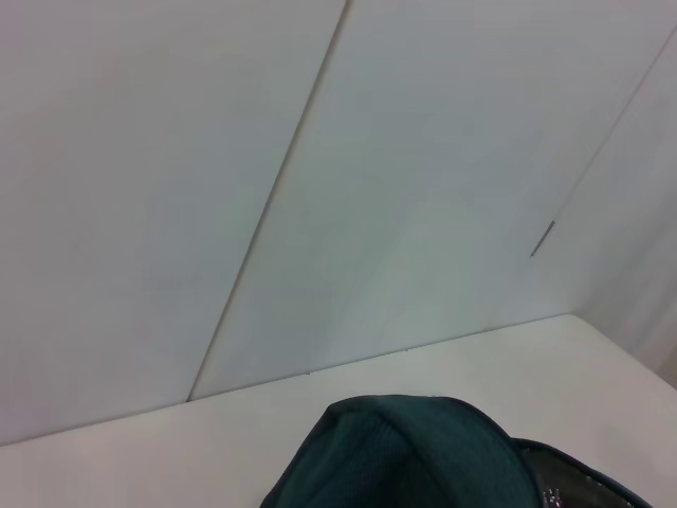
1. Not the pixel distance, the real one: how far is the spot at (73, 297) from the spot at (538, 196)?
approximately 42.3 centimetres
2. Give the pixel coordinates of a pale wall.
(317, 160)
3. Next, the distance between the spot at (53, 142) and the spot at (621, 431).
approximately 62.2 centimetres
